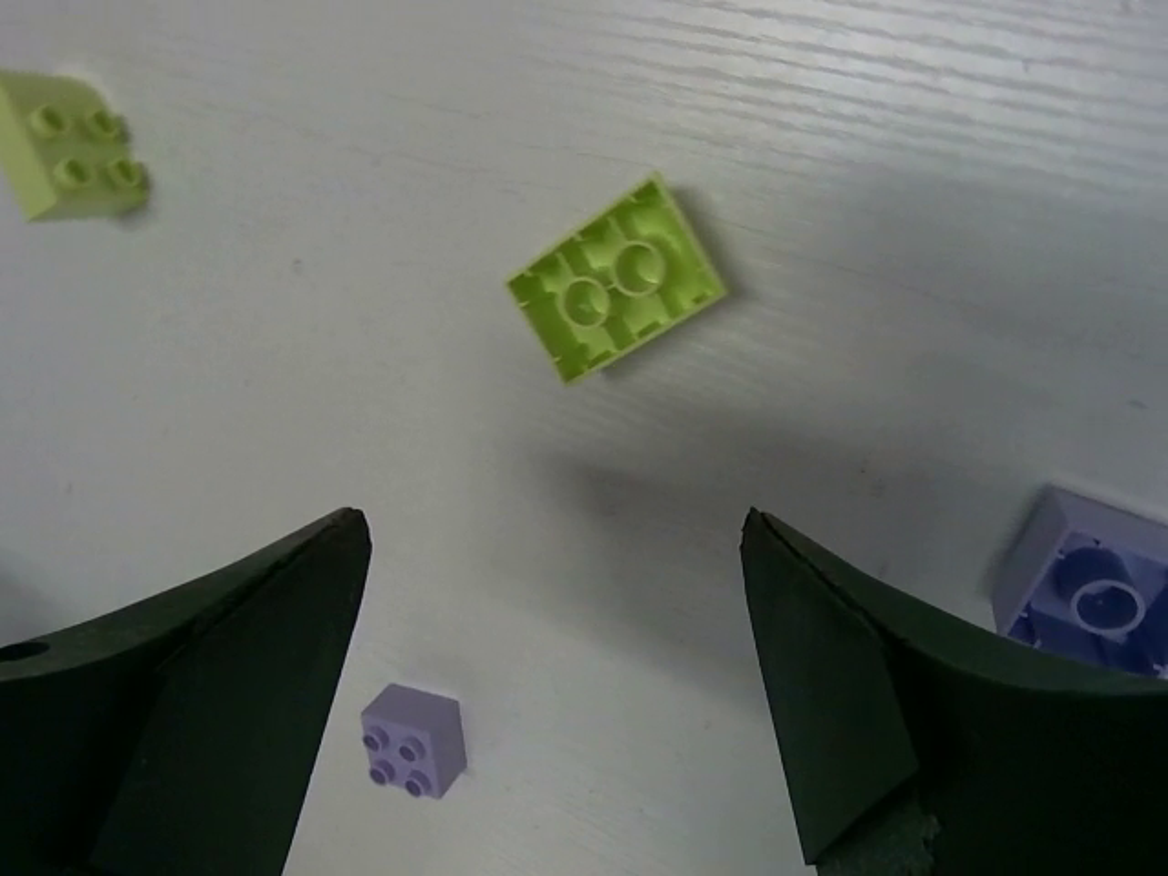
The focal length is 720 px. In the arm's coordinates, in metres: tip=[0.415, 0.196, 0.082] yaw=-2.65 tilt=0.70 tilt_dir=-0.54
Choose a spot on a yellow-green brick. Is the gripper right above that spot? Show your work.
Yellow-green brick: pixel (70, 168)
Going straight down, the gripper lands at: (650, 448)
Error right in the image: about -0.184 m
Error up in the image: about 0.078 m
Image right, in the arm's axes = (cos(yaw), sin(yaw)) = (cos(-2.65), sin(-2.65)) = (-0.882, -0.472)
Image up, in the arm's axes = (-sin(yaw), cos(yaw)) = (0.472, -0.882)
Move = error right * image right + error up * image up = -0.184 * (-0.882, -0.472) + 0.078 * (0.472, -0.882) = (0.199, 0.018) m
Target = tip + move = (0.415, 0.196) + (0.199, 0.018) = (0.614, 0.214) m
Length of the move = sqrt(0.199^2 + 0.018^2) = 0.200 m
Lined up (within 0.02 m)? 0.200 >= 0.02, so no
